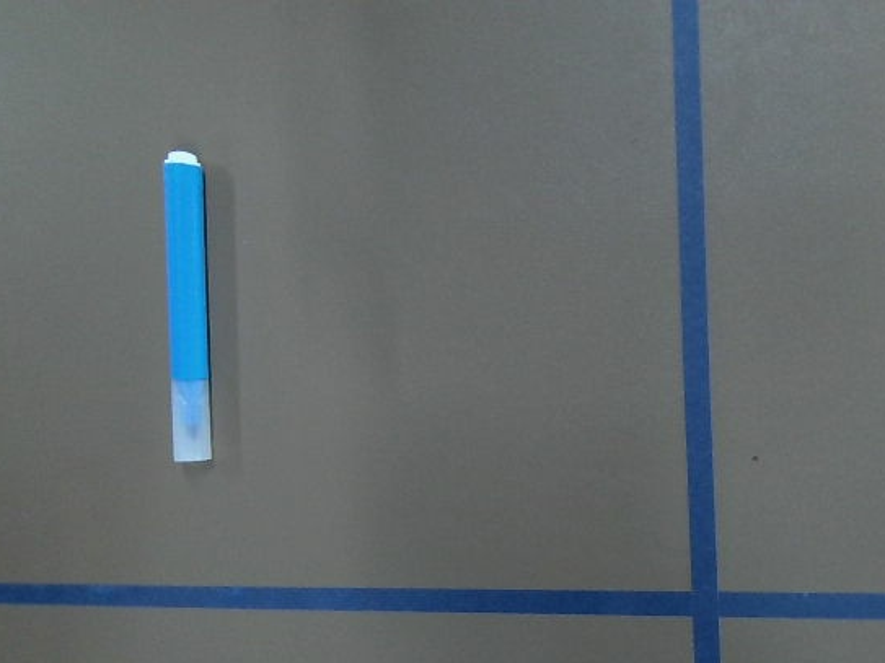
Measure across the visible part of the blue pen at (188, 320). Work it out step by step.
True span ~ 13.4 cm
Edges: (182, 151), (193, 461)
Span in pixels = sqrt((193 - 182)**2 + (461 - 151)**2) = 310 px
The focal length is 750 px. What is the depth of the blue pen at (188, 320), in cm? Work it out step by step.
Depth = focal length * true span / span in pixels = 750 * 13.4 / 310 = 32.4 cm
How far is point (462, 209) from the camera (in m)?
0.31
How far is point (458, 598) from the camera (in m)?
0.32
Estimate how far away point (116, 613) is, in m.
0.34
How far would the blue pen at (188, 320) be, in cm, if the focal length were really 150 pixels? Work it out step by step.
Depth = focal length * true span / span in pixels = 150 * 13.4 / 310 = 6.5 cm
